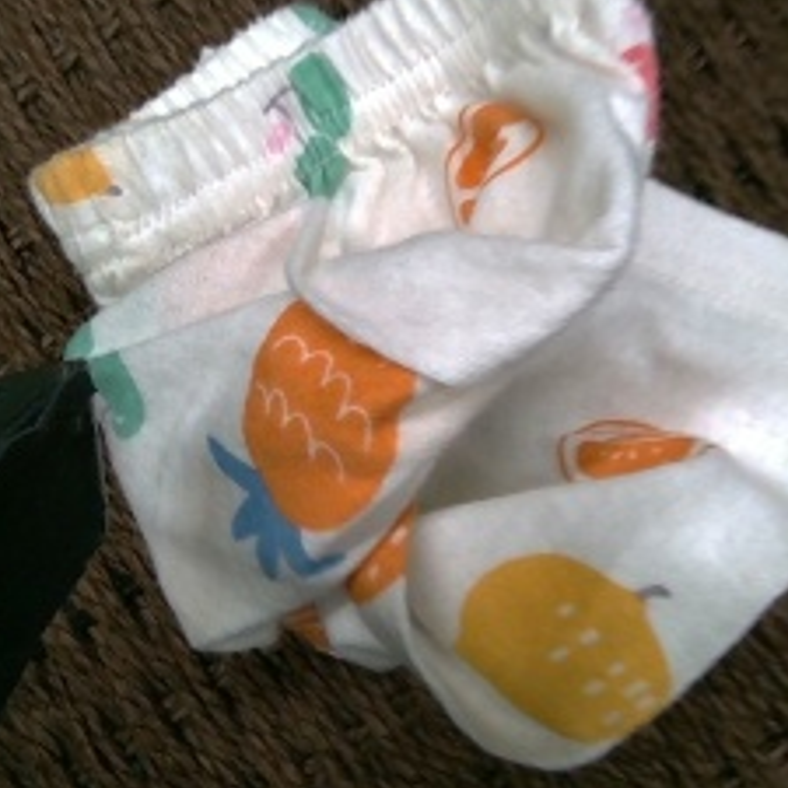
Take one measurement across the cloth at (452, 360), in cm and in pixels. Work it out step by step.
Real size ≈ 13.6 cm
Edge pixels: (203, 67), (709, 662)
Size in the image = √((709 − 203)² + (662 − 67)²) = 781 px
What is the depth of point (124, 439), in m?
0.109
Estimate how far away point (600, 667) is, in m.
0.112
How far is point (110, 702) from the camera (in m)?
0.158
